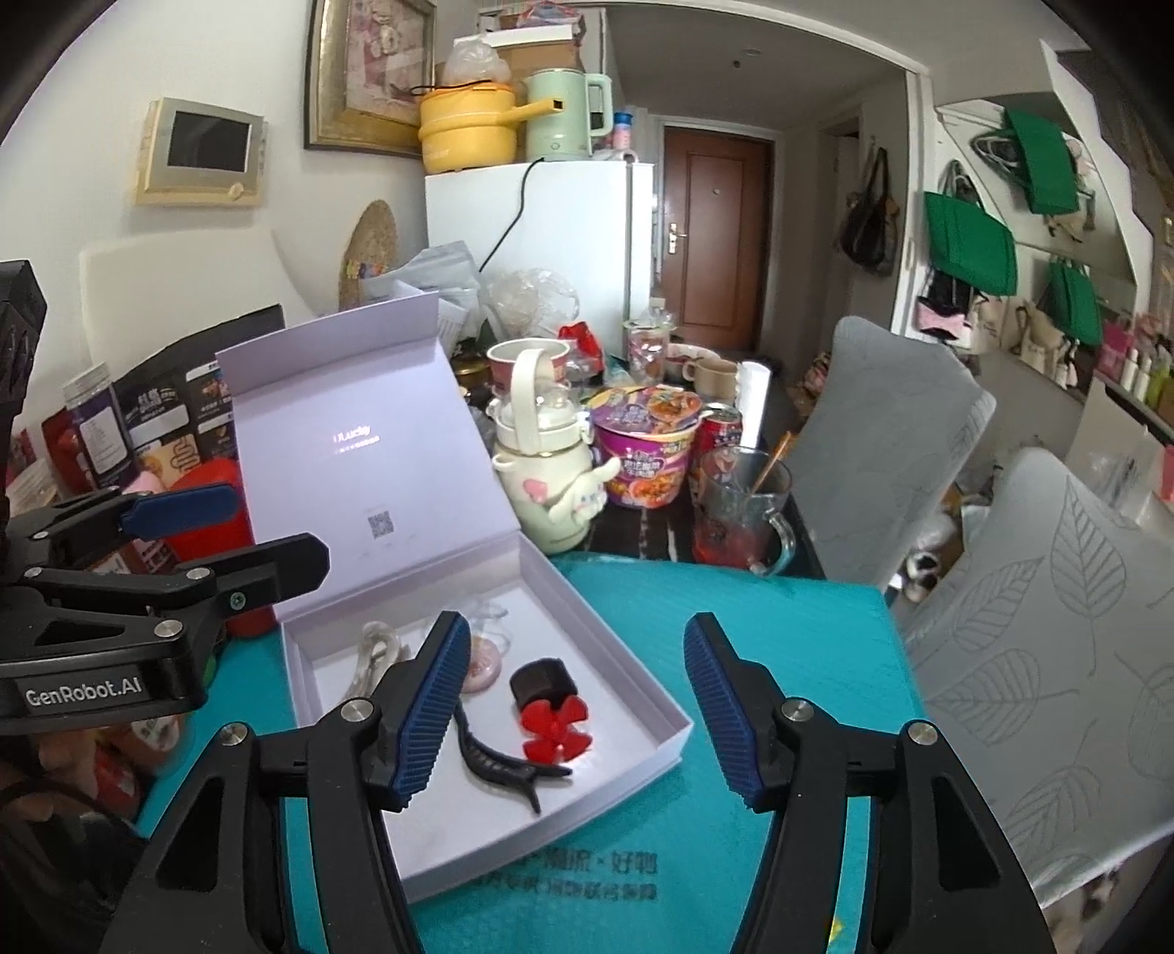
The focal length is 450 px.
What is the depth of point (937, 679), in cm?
34.0
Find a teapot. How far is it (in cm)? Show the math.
Pixel: (544, 461)
Opposite edges: (500, 482), (588, 421)
Span in the image = sqrt((588 - 500)^2 + (482 - 421)^2) = 107 px
True span ≈ 9.4 cm
Depth = focal length * true span / span in the image = 450 * 9.4 / 107 = 39.5 cm
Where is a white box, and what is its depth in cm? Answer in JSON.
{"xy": [356, 428], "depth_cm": 36.5}
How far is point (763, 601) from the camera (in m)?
0.369
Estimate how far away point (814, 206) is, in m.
2.237
